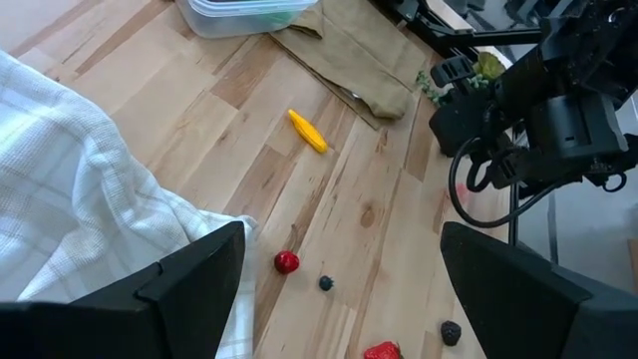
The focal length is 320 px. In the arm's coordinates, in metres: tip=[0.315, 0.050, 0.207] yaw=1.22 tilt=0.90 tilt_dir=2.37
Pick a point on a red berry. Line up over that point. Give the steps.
Red berry: at (286, 259)
Spot straight below the gripper: (219, 301)
Offset right in the image ≈ 0.054 m
Offset up in the image ≈ 0.038 m
Image right, in the arm's axes = (cos(yaw), sin(yaw)) = (cos(1.22), sin(1.22)) = (0.344, 0.939)
Image up, in the arm's axes = (-sin(yaw), cos(yaw)) = (-0.939, 0.344)
Move = offset right × image right + offset up × image up = 0.054 × (0.344, 0.939) + 0.038 × (-0.939, 0.344) = (-0.017, 0.064) m
New position = tip + move = (0.315, 0.050) + (-0.017, 0.064) = (0.298, 0.114) m
Length of the move = √((-0.017)² + 0.064²) = 0.066 m
Lined up to begin with (within 0.02 m)? 0.066 ≥ 0.02, so no
